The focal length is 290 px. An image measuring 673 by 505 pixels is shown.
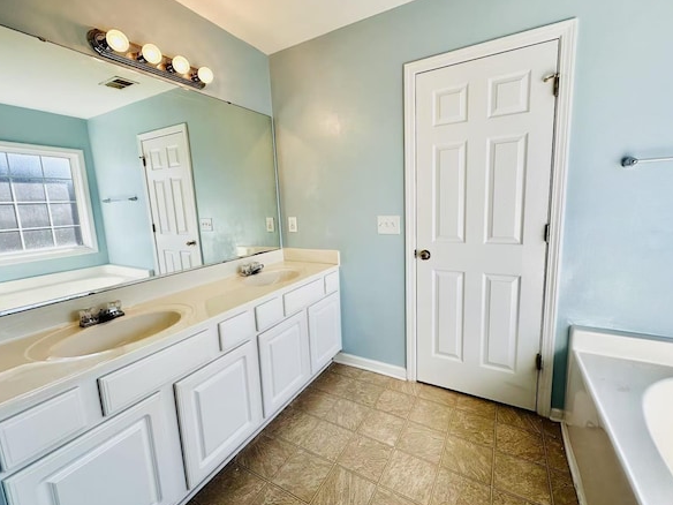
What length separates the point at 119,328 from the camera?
4.19ft

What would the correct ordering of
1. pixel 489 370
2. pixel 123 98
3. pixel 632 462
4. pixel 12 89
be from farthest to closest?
pixel 489 370, pixel 123 98, pixel 12 89, pixel 632 462

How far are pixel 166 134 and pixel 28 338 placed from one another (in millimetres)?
1115

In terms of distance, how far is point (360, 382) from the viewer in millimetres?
2127

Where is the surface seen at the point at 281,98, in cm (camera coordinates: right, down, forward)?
(-41, -117, 219)

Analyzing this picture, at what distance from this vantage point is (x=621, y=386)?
4.12ft

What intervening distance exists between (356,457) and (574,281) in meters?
1.44

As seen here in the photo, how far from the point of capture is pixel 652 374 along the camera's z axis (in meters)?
1.31

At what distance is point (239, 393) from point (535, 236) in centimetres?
171

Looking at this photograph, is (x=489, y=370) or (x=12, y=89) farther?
(x=489, y=370)

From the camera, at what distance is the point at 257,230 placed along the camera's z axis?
2.20m

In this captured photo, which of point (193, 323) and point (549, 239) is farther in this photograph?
point (549, 239)

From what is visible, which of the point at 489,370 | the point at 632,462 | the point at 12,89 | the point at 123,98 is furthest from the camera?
the point at 489,370

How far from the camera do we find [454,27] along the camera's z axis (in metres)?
1.58

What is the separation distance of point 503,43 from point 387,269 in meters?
1.41

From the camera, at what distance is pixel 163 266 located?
1570mm

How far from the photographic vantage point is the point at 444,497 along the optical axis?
1299 millimetres

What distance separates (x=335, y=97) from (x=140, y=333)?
5.92 feet

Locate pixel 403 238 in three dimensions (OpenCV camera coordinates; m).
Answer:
(0.45, -0.10, 1.94)

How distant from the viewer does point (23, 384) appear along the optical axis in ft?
2.62

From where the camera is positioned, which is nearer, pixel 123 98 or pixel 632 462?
pixel 632 462

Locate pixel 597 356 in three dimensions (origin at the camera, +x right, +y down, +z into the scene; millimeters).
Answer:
(1293, 514, 1458)

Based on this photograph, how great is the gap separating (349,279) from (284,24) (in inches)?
69.0
